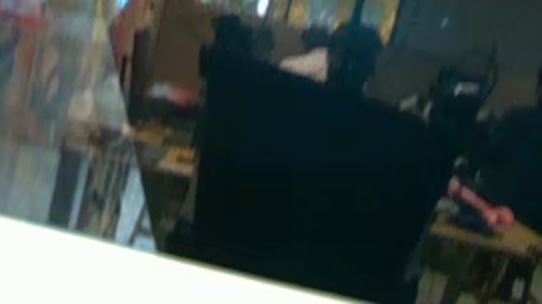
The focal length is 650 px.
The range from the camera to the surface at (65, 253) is 62 cm.
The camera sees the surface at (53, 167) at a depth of 63 cm.
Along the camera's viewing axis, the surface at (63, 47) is 61 cm out.
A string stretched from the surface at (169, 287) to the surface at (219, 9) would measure 27 cm.
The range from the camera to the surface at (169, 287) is 63 cm.
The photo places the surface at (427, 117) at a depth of 64 cm.
